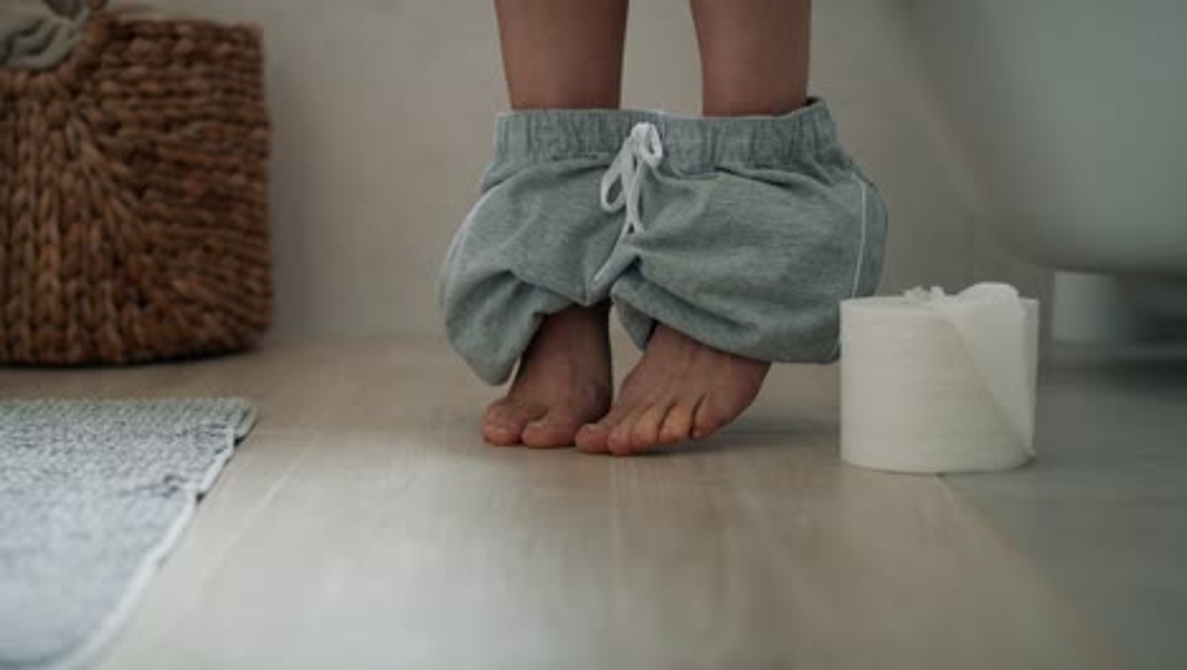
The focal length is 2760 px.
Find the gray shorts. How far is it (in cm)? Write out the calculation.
Pixel: (663, 232)
Endpoints: (450, 247), (886, 227)
Apparent size = sqrt((886 - 450)^2 + (247 - 227)^2) = 436 px
Physical size ≈ 27.9 cm
Distance from the camera = focal length * physical size / apparent size = 2760 * 27.9 / 436 = 176.6 cm
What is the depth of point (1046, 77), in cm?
200.2
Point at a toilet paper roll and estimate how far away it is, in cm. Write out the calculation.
Pixel: (939, 379)
Endpoints: (843, 404), (1036, 356)
Apparent size = sqrt((1036 - 843)^2 + (404 - 356)^2) = 199 px
Physical size ≈ 11.9 cm
Distance from the camera = focal length * physical size / apparent size = 2760 * 11.9 / 199 = 165.0 cm
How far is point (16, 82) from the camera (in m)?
2.31
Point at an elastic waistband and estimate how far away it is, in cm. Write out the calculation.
Pixel: (673, 133)
Endpoints: (495, 135), (835, 138)
Apparent size = sqrt((835 - 495)^2 + (138 - 135)^2) = 340 px
Physical size ≈ 21.8 cm
Distance from the camera = focal length * physical size / apparent size = 2760 * 21.8 / 340 = 177.0 cm
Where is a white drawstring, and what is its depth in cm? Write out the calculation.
Pixel: (632, 173)
Endpoints: (620, 239), (648, 125)
Apparent size = sqrt((648 - 620)^2 + (239 - 125)^2) = 117 px
Physical size ≈ 7.5 cm
Distance from the camera = focal length * physical size / apparent size = 2760 * 7.5 / 117 = 176.9 cm
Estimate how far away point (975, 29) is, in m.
2.04
